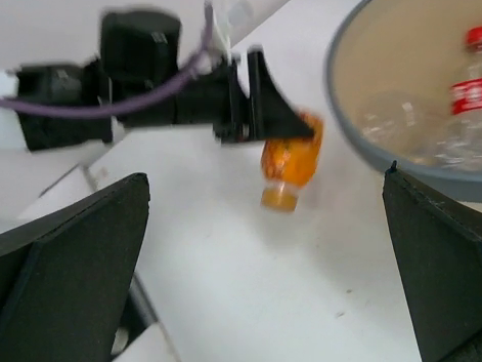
- What lateral offset do the fingertips have to make up to be aligned with the bottle near (x=289, y=162) in millimeters?
= right by 15
- Could you tell me how far to the left or right the yellow cap near (x=281, y=200) is from the fingers in millimeters?
= right by 8
- How far ahead of your fingertips is the yellow cap near (x=281, y=200), counting only the way the gripper faces in millimeters?
= 143
- would 320 mm of forward travel leave the gripper short of the bottle near (x=289, y=162)
Yes or no?
= No.
